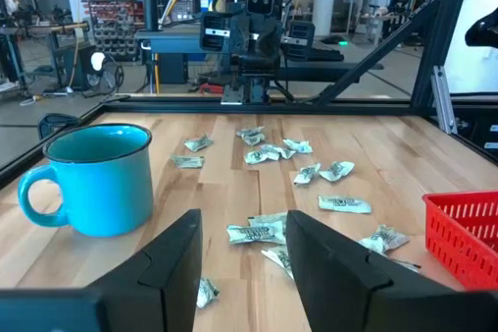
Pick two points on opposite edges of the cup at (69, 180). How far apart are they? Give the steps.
Physical size ~ 12.5 cm
Opposite edges: (22, 180), (151, 180)
Size in the image = 151 - 22 = 129 px
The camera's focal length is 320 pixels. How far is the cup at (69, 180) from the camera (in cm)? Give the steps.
Depth = focal length * physical size / size in the image = 320 * 12.5 / 129 = 31.0 cm
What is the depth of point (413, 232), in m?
0.349
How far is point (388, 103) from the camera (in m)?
0.705
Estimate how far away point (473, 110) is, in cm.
68.1
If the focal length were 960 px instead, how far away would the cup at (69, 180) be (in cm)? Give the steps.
Depth = focal length * physical size / size in the image = 960 * 12.5 / 129 = 93.0 cm
